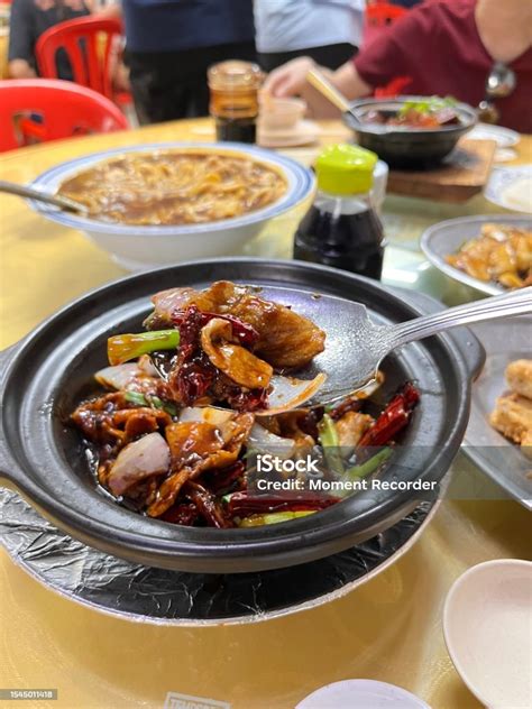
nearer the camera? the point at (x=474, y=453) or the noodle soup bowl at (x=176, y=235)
the point at (x=474, y=453)
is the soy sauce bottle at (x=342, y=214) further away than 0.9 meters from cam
no
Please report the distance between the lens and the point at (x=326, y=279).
Roughly 63.1 centimeters.
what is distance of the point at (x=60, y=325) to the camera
Around 59.4 centimeters.
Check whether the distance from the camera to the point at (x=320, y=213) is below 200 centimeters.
yes
